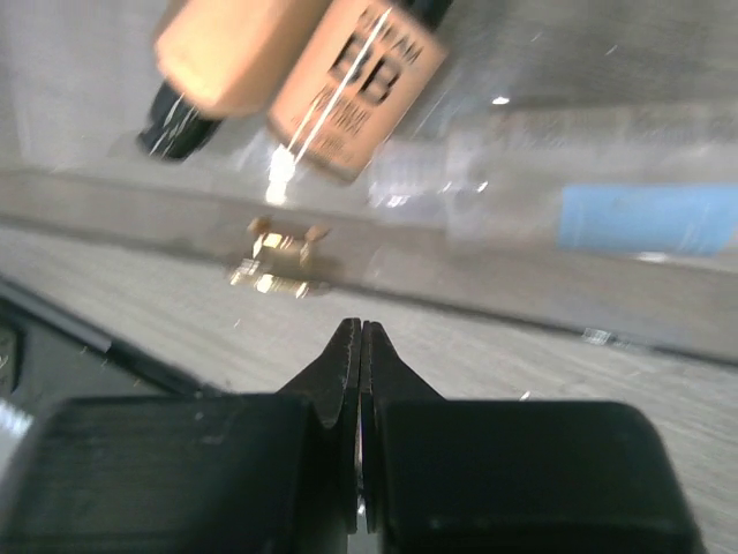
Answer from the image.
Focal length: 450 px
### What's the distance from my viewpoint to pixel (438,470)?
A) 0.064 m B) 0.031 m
B) 0.031 m

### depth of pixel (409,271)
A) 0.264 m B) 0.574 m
A) 0.264 m

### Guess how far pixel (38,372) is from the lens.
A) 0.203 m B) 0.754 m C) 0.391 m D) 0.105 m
C) 0.391 m

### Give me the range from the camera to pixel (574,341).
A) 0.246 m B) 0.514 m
A) 0.246 m

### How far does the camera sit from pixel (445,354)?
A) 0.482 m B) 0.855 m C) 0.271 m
C) 0.271 m

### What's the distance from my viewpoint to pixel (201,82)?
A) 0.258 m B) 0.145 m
B) 0.145 m

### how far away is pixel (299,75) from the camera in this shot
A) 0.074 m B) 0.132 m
B) 0.132 m

